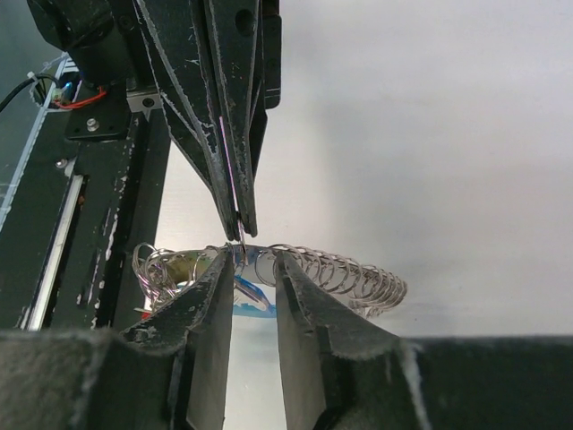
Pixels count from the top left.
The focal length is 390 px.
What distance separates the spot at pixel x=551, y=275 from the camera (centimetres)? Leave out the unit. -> 31.4
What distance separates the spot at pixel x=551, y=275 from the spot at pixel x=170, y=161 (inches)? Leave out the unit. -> 13.8
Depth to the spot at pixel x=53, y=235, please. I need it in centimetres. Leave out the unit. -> 35.1
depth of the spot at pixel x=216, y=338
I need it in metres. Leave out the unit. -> 0.073
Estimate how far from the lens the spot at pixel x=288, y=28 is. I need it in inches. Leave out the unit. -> 19.0
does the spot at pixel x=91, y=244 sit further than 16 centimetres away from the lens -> yep
